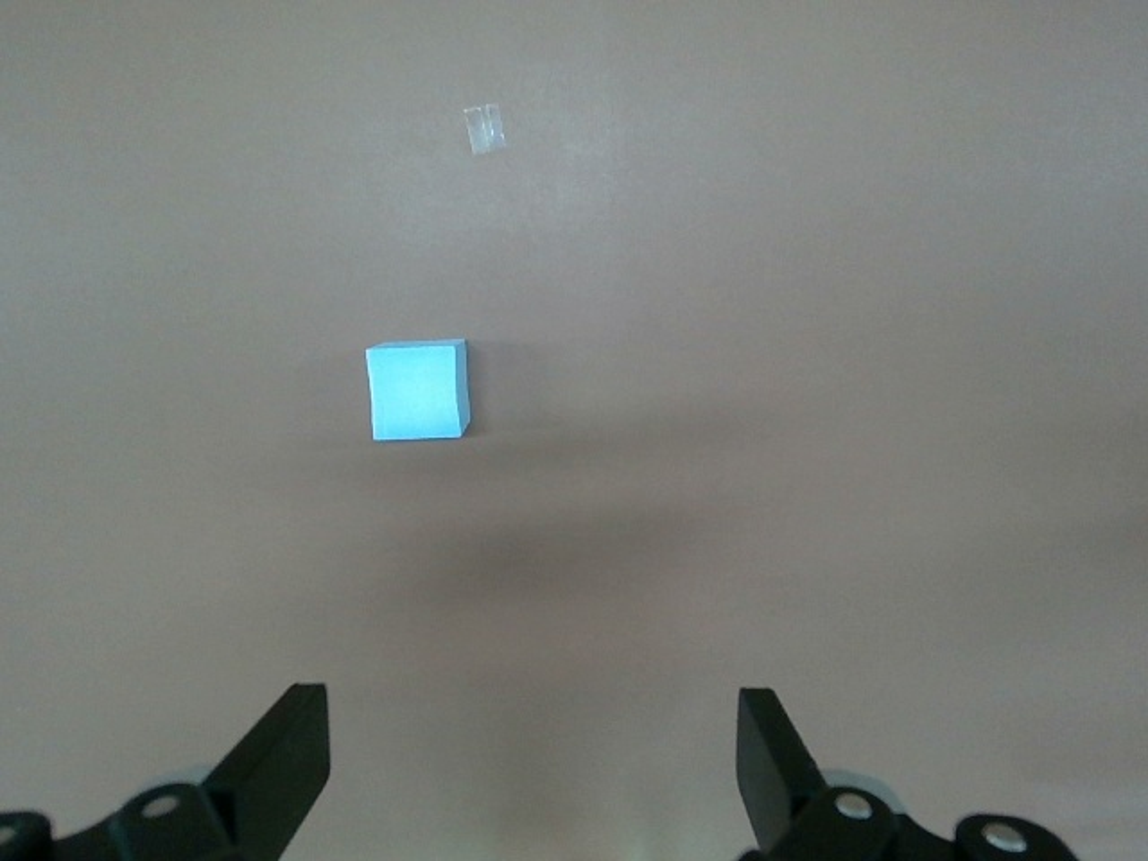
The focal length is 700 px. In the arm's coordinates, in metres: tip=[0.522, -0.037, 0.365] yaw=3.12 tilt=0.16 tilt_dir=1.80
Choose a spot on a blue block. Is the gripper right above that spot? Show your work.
Blue block: pixel (420, 399)
Spot straight below the gripper: (545, 401)
Gap right in the image ~ -0.078 m
Gap up in the image ~ 0.017 m
Image right, in the arm's axes = (cos(yaw), sin(yaw)) = (cos(3.12), sin(3.12)) = (-1.000, 0.022)
Image up, in the arm's axes = (-sin(yaw), cos(yaw)) = (-0.022, -1.000)
Move = gap right * image right + gap up * image up = -0.078 * (-1.000, 0.022) + 0.017 * (-0.022, -1.000) = (0.078, -0.019) m
Goal = tip + move = (0.522, -0.037) + (0.078, -0.019) = (0.600, -0.056) m
Distance to move = sqrt(0.078**2 + (-0.019)**2) = 0.080 m
Lined up (within 0.02 m)? 0.080 >= 0.02, so no
